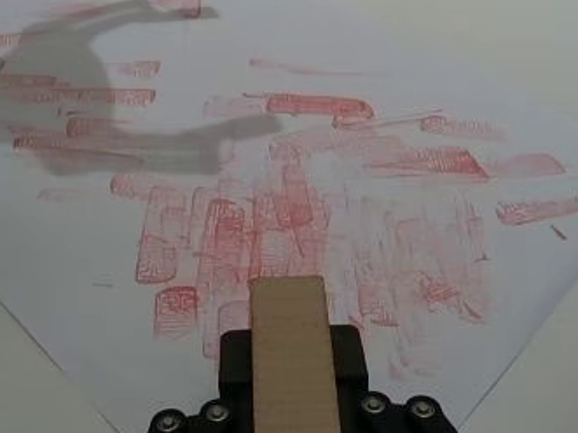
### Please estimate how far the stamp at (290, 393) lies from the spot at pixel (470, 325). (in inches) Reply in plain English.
The actual distance between the stamp at (290, 393) and the spot at pixel (470, 325) is close to 3 in.

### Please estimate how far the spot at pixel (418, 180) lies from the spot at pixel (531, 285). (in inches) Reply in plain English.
The actual distance between the spot at pixel (418, 180) and the spot at pixel (531, 285) is close to 2 in.

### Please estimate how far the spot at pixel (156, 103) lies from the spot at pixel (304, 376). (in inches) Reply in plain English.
The actual distance between the spot at pixel (156, 103) and the spot at pixel (304, 376) is close to 6 in.

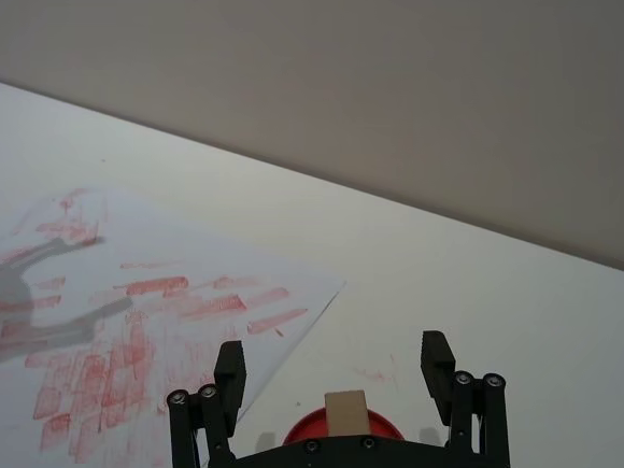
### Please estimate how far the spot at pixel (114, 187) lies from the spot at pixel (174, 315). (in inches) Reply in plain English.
The actual distance between the spot at pixel (114, 187) and the spot at pixel (174, 315) is close to 7 in.

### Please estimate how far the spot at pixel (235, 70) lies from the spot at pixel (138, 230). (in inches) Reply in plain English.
The actual distance between the spot at pixel (235, 70) and the spot at pixel (138, 230) is close to 8 in.

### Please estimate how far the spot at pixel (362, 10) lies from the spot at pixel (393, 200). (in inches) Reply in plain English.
The actual distance between the spot at pixel (362, 10) and the spot at pixel (393, 200) is close to 7 in.

